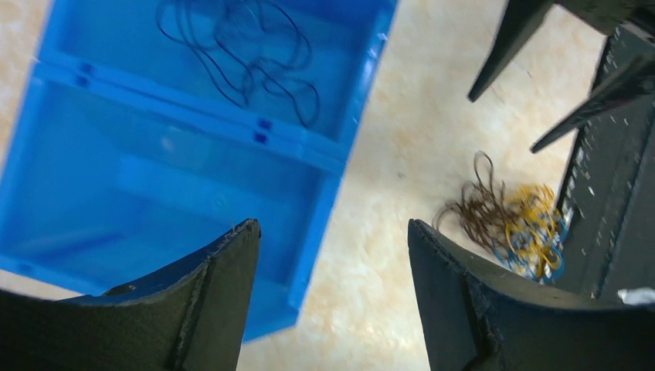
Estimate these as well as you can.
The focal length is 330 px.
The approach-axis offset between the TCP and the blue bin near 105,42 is 7.3 inches.
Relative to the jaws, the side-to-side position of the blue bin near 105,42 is 7.4 inches left.
